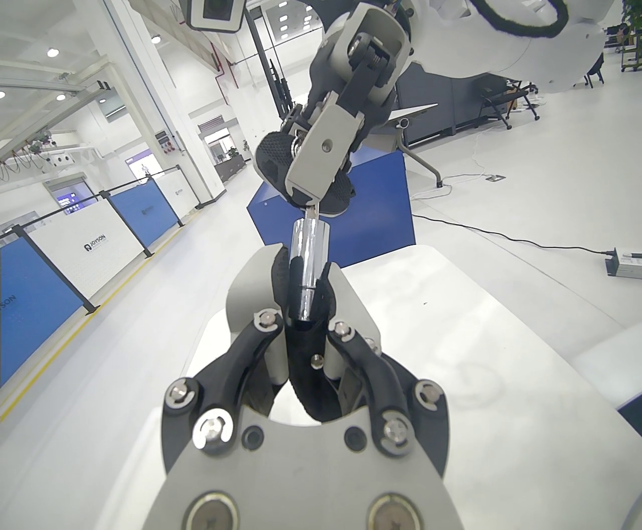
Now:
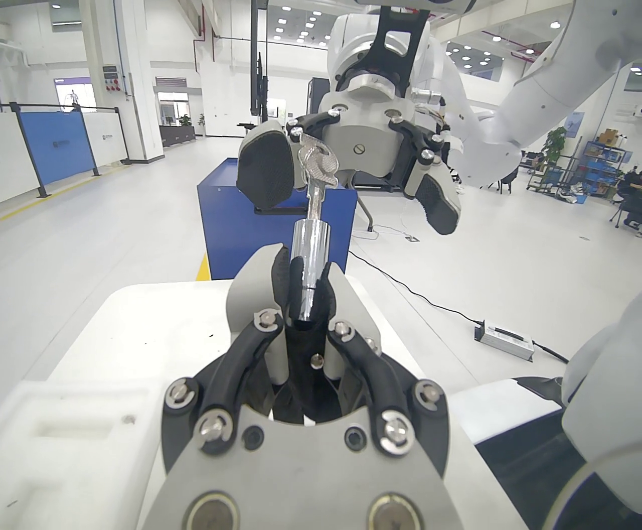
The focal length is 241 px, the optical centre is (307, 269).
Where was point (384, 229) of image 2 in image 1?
[457, 178]
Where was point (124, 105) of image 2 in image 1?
[182, 160]
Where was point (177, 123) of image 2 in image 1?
[228, 157]
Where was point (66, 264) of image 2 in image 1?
[180, 304]
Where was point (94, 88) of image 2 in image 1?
[155, 156]
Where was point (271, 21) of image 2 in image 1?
[272, 25]
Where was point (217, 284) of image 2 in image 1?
hidden
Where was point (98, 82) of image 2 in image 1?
[156, 150]
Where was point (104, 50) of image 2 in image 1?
[150, 121]
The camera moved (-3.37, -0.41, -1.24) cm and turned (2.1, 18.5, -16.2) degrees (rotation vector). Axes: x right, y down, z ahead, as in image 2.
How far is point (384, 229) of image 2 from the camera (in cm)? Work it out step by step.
Match in image 1: (457, 178)
Lens distortion: small
Corrected for the turn = (457, 178) rotated by (-2.1, -18.5, 16.2) degrees = (379, 228)
Disparity in x = 379 − 384 = -5 px, too small to triangulate
Depth by eye ≈ 281.5 cm
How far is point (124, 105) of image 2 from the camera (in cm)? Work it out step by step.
Match in image 1: (182, 160)
Lens distortion: too large to triangulate
Depth by eye ≈ 452.8 cm
